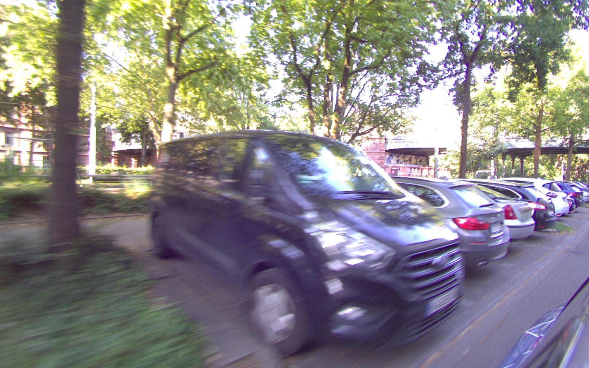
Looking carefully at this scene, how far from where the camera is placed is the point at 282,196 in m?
2.58

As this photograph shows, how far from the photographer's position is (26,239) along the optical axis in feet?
11.2

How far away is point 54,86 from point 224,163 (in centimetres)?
211

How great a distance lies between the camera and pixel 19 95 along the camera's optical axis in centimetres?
3018

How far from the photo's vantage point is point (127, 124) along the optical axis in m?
32.3

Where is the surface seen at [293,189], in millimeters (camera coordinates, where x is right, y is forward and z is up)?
(21, 2564, -75)

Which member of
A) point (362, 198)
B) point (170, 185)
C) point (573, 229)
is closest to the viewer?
point (362, 198)

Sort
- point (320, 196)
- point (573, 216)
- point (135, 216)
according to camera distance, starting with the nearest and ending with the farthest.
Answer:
point (320, 196) < point (135, 216) < point (573, 216)

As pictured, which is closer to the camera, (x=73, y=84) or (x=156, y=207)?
(x=73, y=84)

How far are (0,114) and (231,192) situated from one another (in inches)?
1689

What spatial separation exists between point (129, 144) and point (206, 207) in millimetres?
44335

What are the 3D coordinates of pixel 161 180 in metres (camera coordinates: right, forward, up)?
(-2.11, 4.98, -0.01)

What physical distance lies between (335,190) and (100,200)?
327 inches

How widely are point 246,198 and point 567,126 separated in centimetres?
2491

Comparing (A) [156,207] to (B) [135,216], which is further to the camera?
(B) [135,216]

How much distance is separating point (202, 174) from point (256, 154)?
0.75 metres

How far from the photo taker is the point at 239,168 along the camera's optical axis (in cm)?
352

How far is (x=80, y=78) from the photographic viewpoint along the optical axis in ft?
11.9

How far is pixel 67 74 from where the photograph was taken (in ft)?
11.5

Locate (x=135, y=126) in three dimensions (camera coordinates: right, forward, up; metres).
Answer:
(-19.56, 38.38, 6.59)

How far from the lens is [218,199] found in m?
3.34

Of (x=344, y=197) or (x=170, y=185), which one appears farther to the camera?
(x=170, y=185)

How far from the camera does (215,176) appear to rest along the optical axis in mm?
3510
